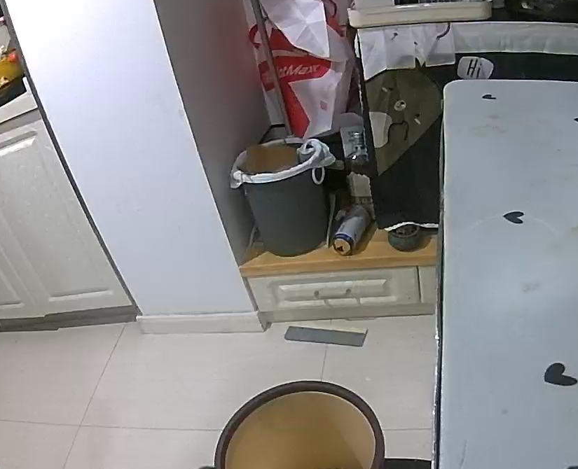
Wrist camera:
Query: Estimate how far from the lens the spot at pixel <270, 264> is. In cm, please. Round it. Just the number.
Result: 150
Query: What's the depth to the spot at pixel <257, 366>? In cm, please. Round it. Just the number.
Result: 152
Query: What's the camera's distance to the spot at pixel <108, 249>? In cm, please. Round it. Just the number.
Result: 158
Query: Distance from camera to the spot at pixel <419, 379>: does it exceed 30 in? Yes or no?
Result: Yes
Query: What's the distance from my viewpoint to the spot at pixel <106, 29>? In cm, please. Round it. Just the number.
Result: 114
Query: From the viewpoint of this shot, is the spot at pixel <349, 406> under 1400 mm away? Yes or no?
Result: Yes
